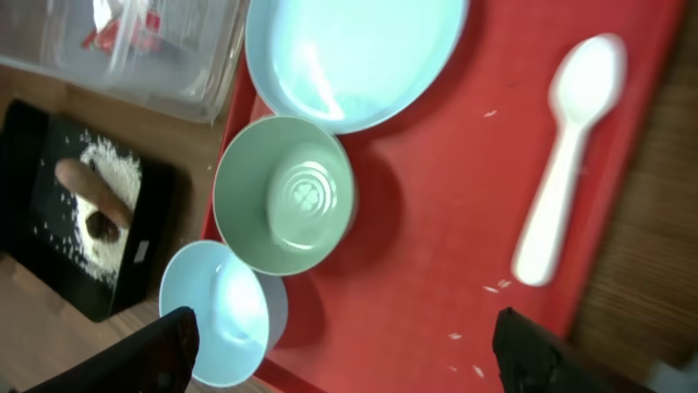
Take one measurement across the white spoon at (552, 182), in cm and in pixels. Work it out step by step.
True span ≈ 16.0 cm
Endpoints: (518, 279), (605, 34)
Apparent span = √((605 - 518)² + (279 - 34)²) = 260 px
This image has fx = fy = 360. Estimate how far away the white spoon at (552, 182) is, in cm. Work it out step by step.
Distance = focal length × true span / apparent span = 360 × 16.0 / 260 = 22.2 cm
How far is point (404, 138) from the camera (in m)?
0.271
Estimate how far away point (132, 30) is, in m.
0.259
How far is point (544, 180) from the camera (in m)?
0.229
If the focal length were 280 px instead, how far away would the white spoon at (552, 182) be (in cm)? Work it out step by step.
Distance = focal length × true span / apparent span = 280 × 16.0 / 260 = 17.2 cm
